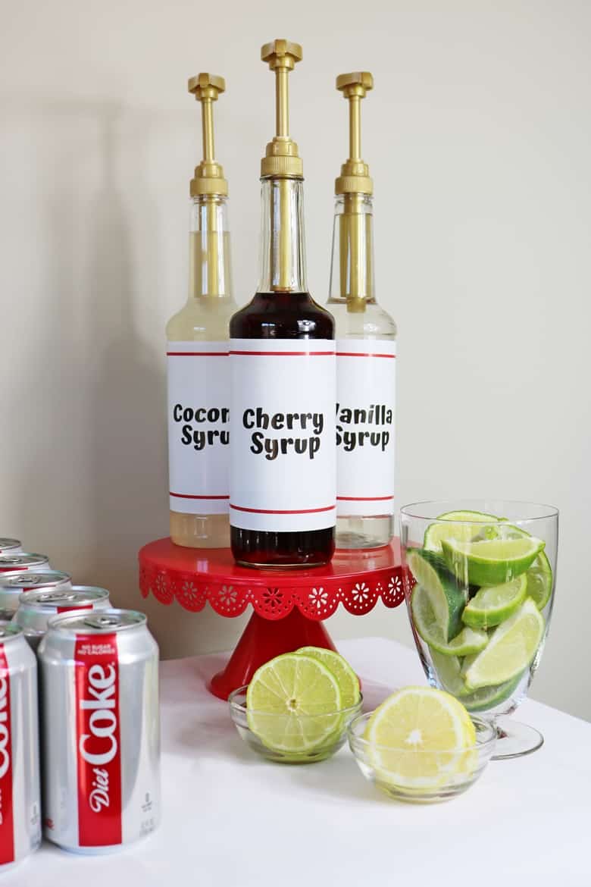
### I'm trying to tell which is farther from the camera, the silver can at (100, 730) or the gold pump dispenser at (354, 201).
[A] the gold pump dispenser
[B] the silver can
[A] the gold pump dispenser

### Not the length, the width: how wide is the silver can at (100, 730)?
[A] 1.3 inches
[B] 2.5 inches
[B] 2.5 inches

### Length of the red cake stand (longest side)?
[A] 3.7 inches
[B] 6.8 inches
[B] 6.8 inches

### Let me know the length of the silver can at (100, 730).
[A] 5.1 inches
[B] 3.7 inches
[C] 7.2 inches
[A] 5.1 inches

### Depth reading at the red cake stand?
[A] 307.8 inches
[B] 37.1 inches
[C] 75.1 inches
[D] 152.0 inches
[B] 37.1 inches

